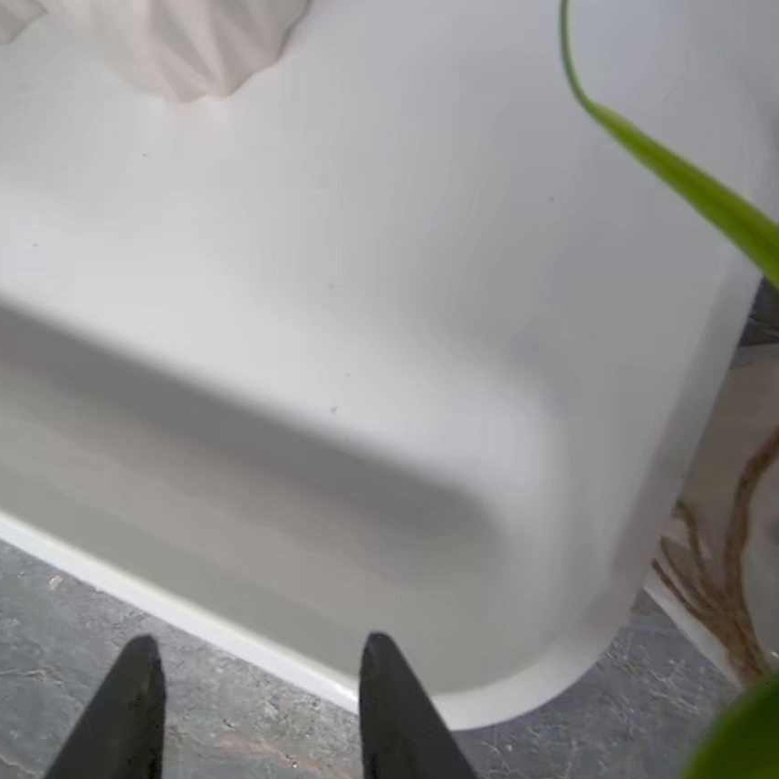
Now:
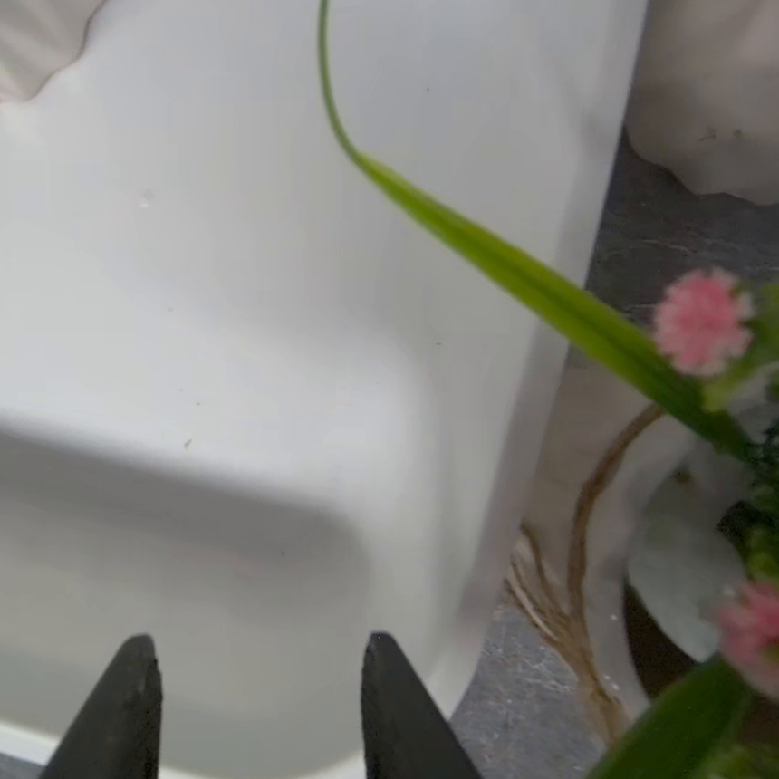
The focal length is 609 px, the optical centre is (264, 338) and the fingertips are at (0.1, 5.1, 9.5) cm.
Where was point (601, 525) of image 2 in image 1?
[768, 493]
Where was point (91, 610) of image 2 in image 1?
[244, 537]
